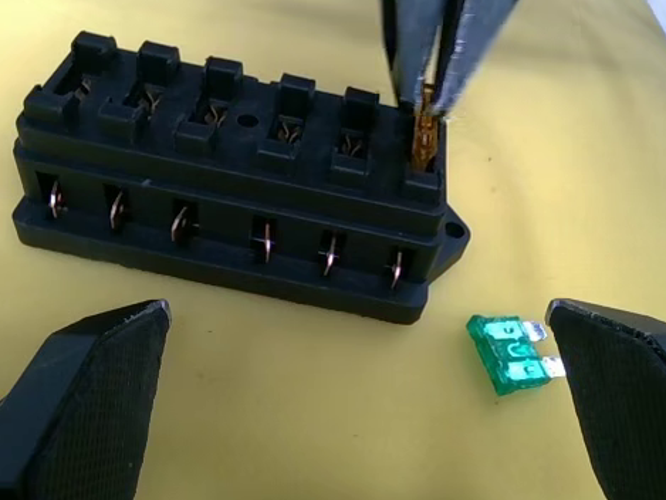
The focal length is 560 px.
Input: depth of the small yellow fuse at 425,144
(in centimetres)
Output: 11.4 centimetres
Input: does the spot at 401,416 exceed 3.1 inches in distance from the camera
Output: yep
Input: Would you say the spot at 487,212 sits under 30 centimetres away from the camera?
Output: yep
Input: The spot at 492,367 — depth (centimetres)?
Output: 11.7 centimetres
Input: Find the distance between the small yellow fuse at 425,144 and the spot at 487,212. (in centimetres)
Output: 4.7 centimetres
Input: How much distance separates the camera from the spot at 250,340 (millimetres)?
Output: 117 millimetres
